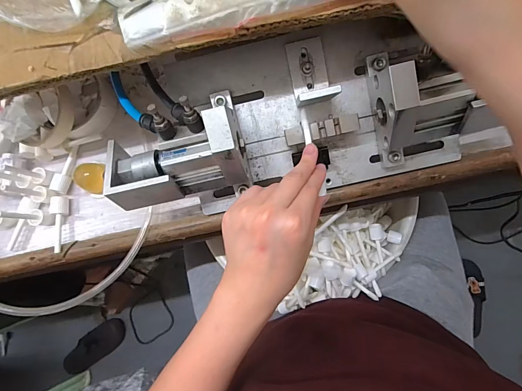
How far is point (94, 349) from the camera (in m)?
1.004
